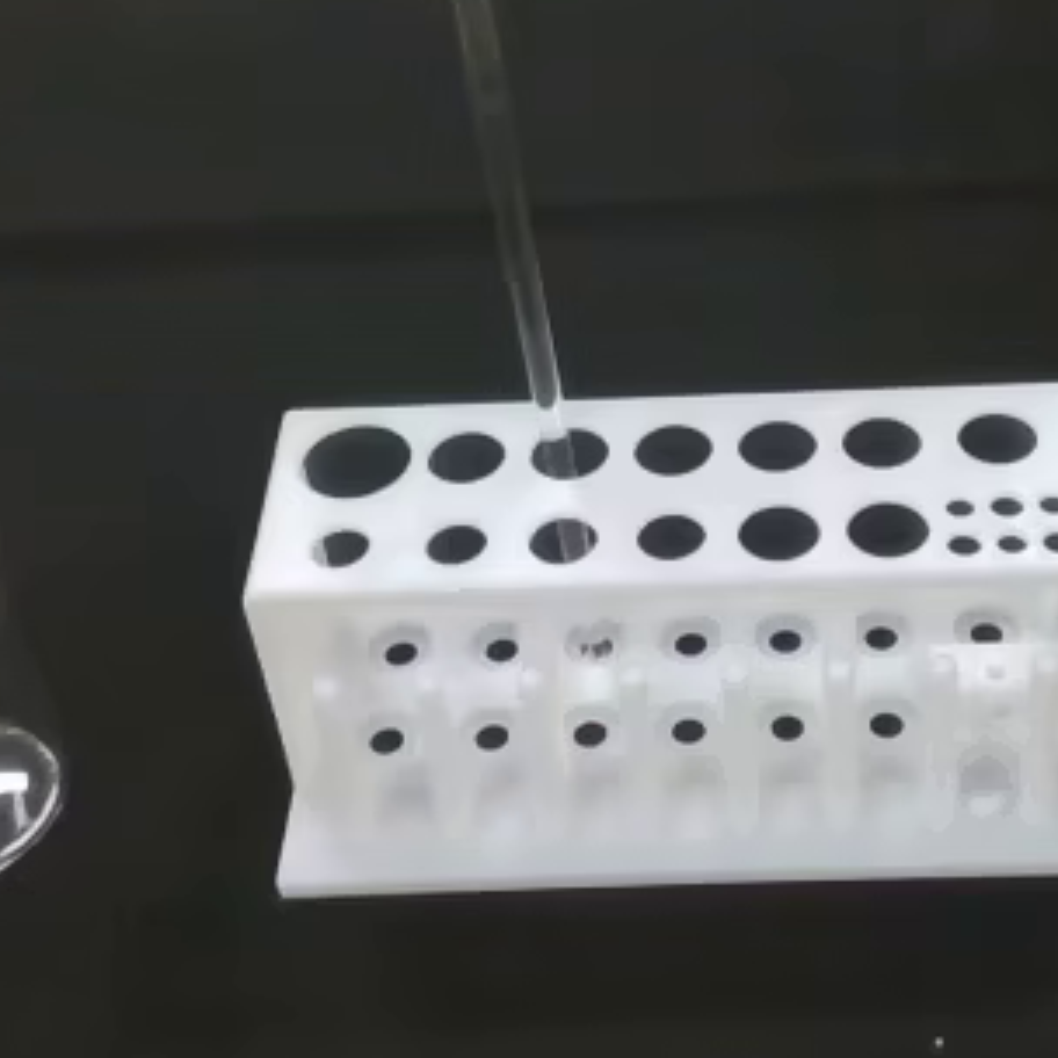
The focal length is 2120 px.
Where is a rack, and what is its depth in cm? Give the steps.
Position in the image: (687, 669)
Opposite edges: (680, 397), (693, 880)
Size in the image = √((693 − 680)² + (880 − 397)²) = 483 px
True size ≈ 13.2 cm
Distance = focal length × true size / size in the image = 2120 × 13.2 / 483 = 57.9 cm
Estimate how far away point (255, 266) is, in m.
0.789
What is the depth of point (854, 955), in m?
0.565
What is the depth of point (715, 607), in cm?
55.1
